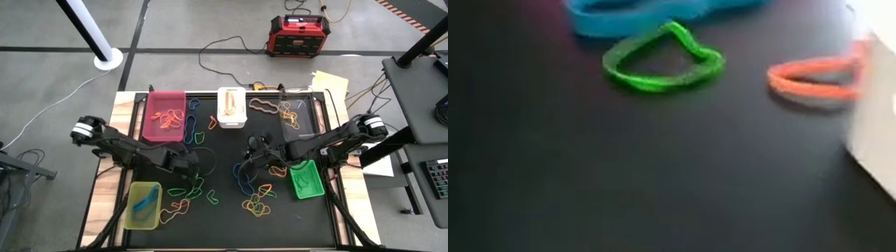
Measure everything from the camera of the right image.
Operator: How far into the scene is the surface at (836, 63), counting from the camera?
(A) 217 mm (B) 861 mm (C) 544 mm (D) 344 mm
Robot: (D)
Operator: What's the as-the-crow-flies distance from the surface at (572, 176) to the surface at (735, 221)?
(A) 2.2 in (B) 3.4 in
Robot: (B)
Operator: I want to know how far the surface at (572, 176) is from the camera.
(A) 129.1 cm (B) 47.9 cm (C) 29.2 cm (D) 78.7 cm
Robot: (C)
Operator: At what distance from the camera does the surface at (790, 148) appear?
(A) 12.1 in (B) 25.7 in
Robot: (A)
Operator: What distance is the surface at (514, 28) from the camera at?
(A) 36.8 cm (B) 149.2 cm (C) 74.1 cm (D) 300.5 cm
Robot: (A)
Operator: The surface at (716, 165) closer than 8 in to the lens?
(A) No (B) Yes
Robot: (A)
